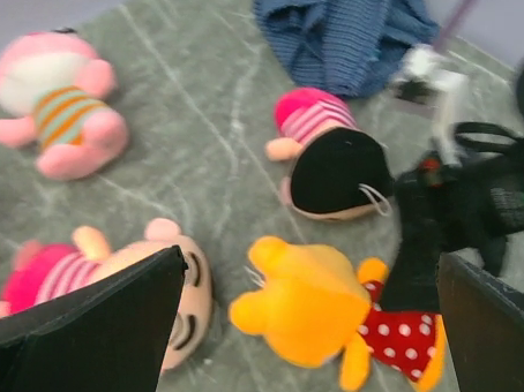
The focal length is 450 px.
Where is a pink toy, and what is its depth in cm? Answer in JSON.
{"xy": [50, 78], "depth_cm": 46.6}
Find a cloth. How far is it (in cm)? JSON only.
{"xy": [341, 9], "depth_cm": 57.8}
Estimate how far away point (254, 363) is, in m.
0.430
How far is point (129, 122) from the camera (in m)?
0.543
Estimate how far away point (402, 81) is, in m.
0.301
